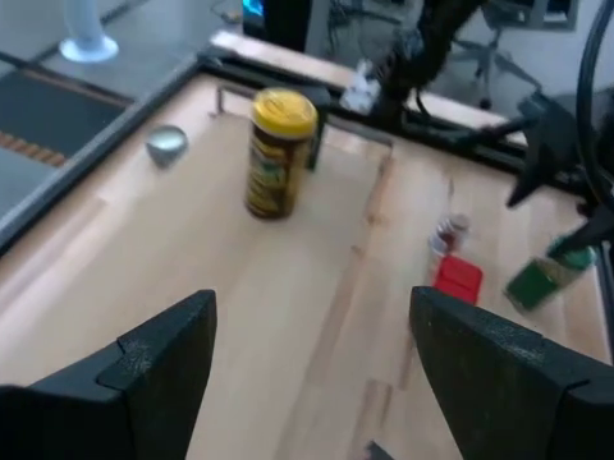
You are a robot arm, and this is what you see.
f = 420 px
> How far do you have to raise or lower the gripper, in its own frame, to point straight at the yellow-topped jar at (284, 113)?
3.4 cm up
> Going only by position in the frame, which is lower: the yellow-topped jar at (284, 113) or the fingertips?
the fingertips
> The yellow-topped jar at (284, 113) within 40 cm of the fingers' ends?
yes
